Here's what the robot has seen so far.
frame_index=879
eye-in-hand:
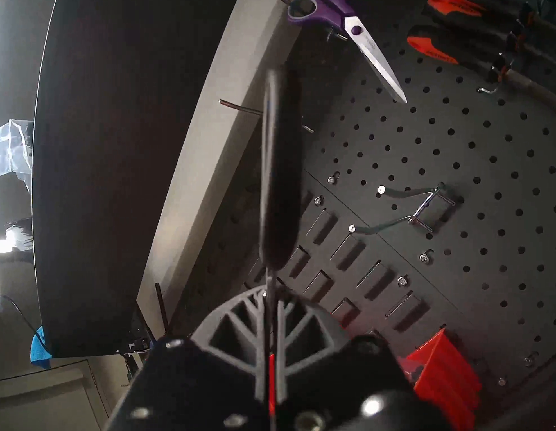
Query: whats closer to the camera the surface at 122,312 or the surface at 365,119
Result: The surface at 365,119.
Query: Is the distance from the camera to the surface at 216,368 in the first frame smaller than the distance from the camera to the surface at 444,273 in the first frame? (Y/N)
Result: Y.
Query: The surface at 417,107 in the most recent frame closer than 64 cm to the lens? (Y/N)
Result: Y.
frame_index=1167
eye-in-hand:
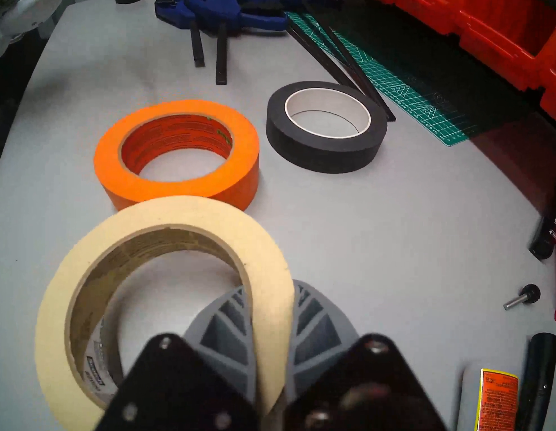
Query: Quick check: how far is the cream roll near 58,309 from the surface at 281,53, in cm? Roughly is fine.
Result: 39 cm.
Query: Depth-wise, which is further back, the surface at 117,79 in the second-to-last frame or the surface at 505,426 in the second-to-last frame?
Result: The surface at 117,79 in the second-to-last frame.
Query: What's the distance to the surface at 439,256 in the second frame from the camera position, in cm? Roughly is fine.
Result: 20 cm.
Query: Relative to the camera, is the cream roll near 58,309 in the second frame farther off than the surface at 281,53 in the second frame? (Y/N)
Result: N.
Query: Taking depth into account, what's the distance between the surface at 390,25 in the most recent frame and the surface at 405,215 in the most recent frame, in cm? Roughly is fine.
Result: 47 cm.
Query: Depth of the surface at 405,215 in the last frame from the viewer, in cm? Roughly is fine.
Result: 22 cm.
